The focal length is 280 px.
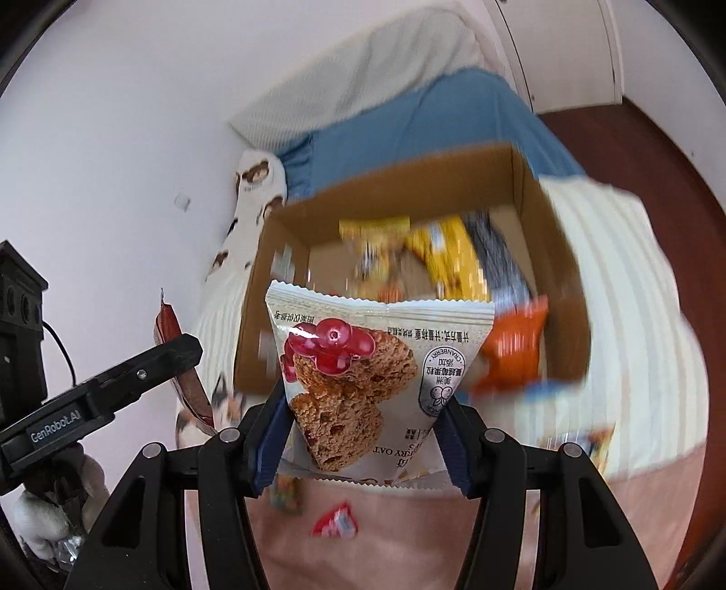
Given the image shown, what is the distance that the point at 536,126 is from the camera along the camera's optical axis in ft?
2.289

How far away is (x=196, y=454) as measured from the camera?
6.5cm

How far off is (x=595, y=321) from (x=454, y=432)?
0.875 feet

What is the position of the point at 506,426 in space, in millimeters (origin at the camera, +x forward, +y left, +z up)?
(239, -149, -126)

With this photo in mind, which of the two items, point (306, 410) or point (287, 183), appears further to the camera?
point (287, 183)

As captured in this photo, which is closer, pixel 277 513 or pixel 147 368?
pixel 147 368

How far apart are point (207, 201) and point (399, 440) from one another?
150.6 cm

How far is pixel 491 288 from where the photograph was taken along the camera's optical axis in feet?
0.867

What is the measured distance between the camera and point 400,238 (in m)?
0.344

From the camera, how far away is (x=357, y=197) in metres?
0.338

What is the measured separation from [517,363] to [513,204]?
21.5cm

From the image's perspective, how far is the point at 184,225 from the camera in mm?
1097

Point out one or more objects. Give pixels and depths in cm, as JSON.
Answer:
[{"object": "colourful candy bag", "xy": [285, 495], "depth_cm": 33.8}, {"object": "white cranberry oat biscuit packet", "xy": [363, 386], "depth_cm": 9.3}]

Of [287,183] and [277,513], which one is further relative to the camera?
[287,183]

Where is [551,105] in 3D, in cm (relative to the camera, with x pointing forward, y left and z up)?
(116.6, -126.4, 130.9)

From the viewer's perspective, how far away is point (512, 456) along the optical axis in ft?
0.203

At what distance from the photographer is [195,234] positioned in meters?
1.145

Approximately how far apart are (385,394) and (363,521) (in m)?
0.306
